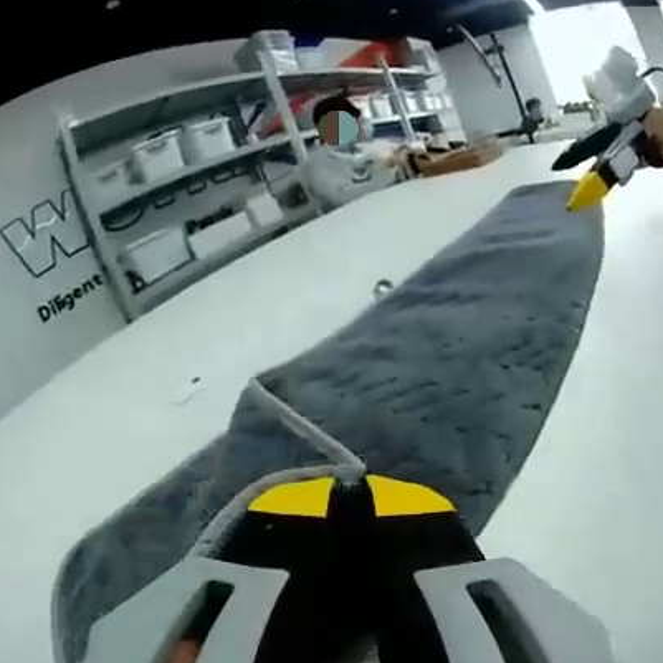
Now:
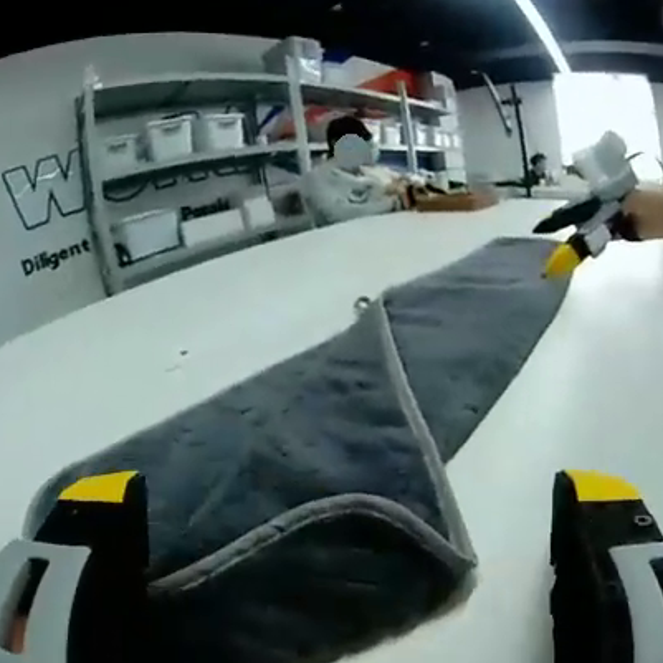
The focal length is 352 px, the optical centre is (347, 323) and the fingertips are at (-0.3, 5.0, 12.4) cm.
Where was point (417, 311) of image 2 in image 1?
[446, 286]
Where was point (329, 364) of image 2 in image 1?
[351, 369]
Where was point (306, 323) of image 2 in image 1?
[324, 318]
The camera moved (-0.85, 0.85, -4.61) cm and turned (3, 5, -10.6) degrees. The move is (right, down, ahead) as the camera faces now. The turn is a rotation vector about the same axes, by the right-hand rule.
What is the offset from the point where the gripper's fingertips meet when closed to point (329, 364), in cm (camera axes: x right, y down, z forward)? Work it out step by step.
Same point in image 1: (351, 369)
Lens distortion: small
With the camera's turn undone = (351, 369) rotated by (-3, -5, 10.6) degrees = (310, 385)
Disparity in y = 385 − 364 = 21 px
Pixels from centre = 385 − 323 = 62 px
Depth = (focal length × move down − pixels from centre × move ahead) ÷ disparity = (352 × 0.85 − 62 × (-4.61)) ÷ 21 = (299.2 − (-285.82)) ÷ 21 = 585.02 ÷ 21 = 27.9 cm
Right of the camera = (x − centre x) × depth ÷ focal length = (329 − 347) × 27.9 ÷ 352 = -1.4 cm
Down from the camera = (y − centre y) × depth ÷ focal length = (364 − 323) × 27.9 ÷ 352 = 3.2 cm
Offset = (right, down, depth) − fingertips = (-1.4, 3.2, 27.9) − (-0.3, 5.0, 12.4) = (-1.1, -1.8, 15.5) cm
Between the fingers? no
